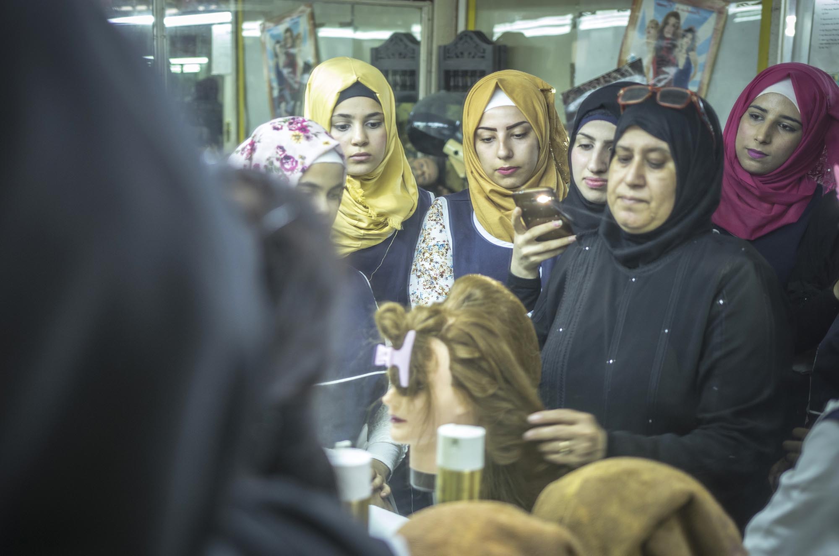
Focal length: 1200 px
Estimate the true distance between the pink hair clip at (397, 357) and the sunglasses on head at (665, 100). (in m)
Answer:
0.6 m.
For this photo, is the sunglasses on head at (665, 100) or the point at (315, 278) closer to the camera?
Answer:
The point at (315, 278).
From the camera, how far is the pink hair clip at (397, 357) (m)?
Answer:
1.8 m.
depth from camera for the point at (578, 155)
(in m)
Answer:
2.1 m.
